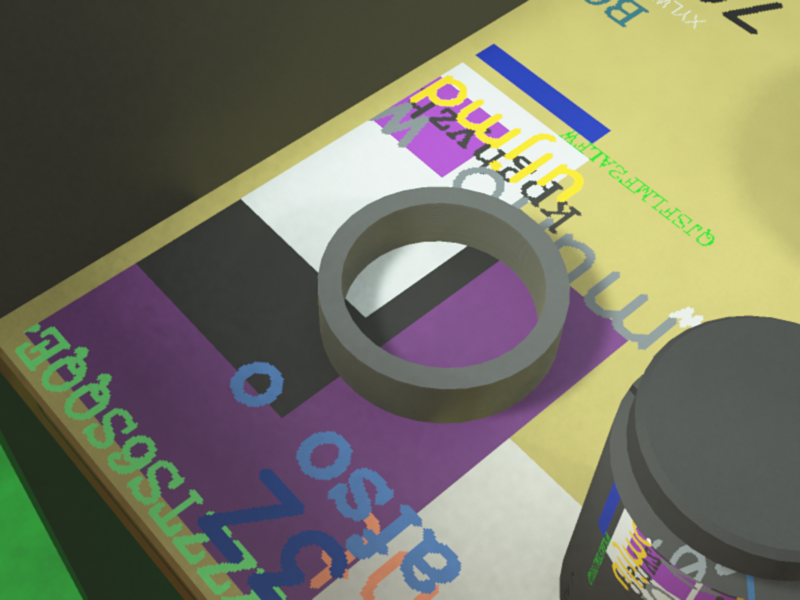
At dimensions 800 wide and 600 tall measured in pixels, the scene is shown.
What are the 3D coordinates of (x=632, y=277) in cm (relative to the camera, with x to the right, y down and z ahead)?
(9.3, -0.9, 45.5)

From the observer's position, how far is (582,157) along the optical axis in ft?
1.617

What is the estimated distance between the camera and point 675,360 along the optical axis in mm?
290

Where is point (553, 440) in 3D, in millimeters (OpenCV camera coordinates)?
(55, 51, 411)

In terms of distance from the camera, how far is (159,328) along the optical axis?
0.435 metres

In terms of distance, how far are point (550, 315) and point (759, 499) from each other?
0.155 meters

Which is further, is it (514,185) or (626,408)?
(514,185)

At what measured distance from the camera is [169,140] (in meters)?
0.437

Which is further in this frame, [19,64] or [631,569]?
[19,64]

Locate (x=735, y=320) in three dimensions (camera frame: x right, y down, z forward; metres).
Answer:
(0.088, 0.005, 0.298)

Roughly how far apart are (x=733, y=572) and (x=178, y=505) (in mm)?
196

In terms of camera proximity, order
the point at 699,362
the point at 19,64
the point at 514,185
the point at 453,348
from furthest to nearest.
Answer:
the point at 514,185, the point at 453,348, the point at 19,64, the point at 699,362

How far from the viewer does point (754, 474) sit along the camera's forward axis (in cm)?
27.2

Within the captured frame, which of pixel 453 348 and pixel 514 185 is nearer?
pixel 453 348

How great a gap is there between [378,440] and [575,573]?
3.72 inches

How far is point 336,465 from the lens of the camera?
403 millimetres

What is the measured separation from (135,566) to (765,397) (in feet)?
1.498

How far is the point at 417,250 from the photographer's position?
1.510 feet

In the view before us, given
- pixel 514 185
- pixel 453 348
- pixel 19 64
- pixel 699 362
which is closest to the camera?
pixel 699 362

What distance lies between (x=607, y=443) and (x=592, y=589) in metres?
0.052

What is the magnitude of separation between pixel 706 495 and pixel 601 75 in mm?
296

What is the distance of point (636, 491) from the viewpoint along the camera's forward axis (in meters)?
0.287

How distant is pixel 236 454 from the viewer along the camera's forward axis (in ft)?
1.326
